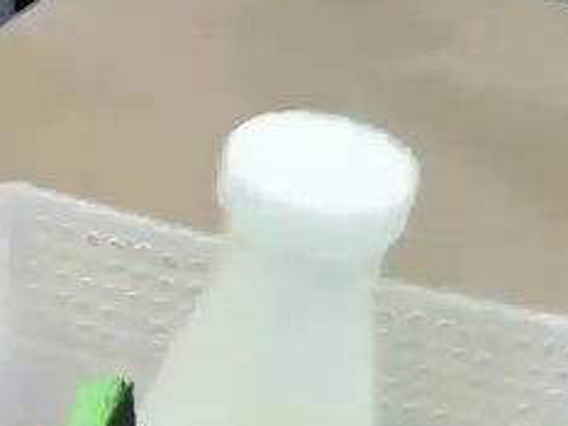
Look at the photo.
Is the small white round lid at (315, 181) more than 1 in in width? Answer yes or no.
Yes

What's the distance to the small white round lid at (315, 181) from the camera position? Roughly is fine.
22 cm

